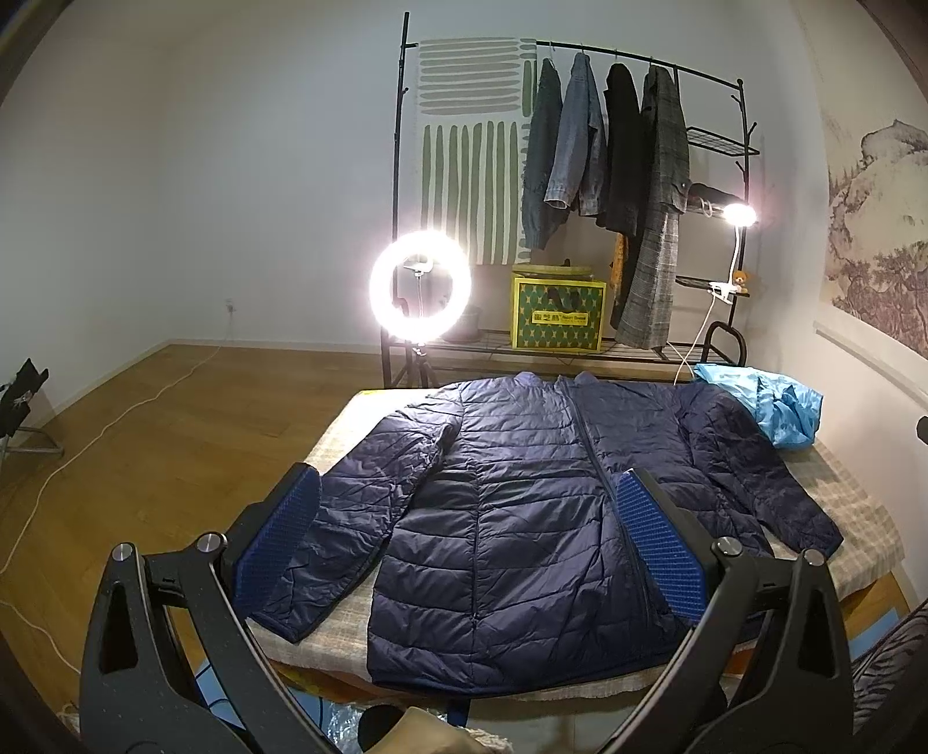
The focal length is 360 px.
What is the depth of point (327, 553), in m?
0.41
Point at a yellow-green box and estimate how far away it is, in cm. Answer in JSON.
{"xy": [557, 316], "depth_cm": 121.4}
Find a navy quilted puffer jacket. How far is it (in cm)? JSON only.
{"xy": [522, 510], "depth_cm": 45.4}
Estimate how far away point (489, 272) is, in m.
1.26
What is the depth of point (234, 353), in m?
1.97
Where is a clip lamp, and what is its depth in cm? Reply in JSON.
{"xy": [740, 214], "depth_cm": 80.9}
